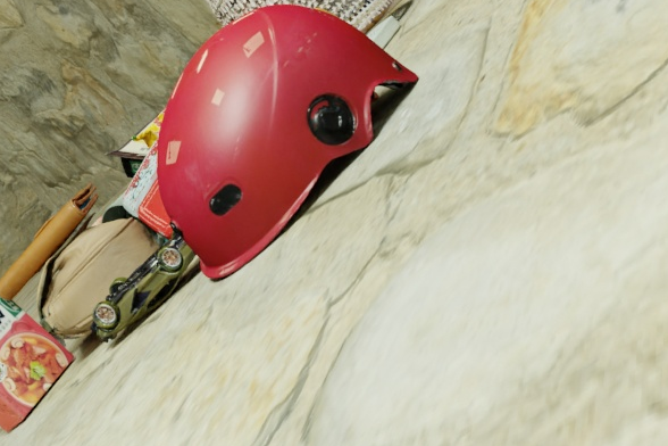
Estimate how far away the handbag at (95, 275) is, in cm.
112.0
